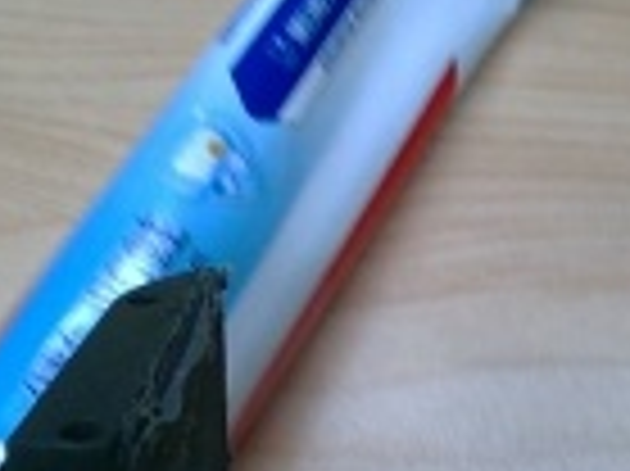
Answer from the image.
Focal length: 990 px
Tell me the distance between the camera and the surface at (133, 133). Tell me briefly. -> About 208 millimeters.
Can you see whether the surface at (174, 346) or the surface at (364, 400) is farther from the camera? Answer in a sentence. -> I'd go with the surface at (364, 400).
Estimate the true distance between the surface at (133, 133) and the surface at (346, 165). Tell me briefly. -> Just about 58 millimeters.
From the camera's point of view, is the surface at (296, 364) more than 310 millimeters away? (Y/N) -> N
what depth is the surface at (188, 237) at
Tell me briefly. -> Roughly 147 millimeters from the viewpoint.
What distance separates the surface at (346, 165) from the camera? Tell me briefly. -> 169 millimeters.
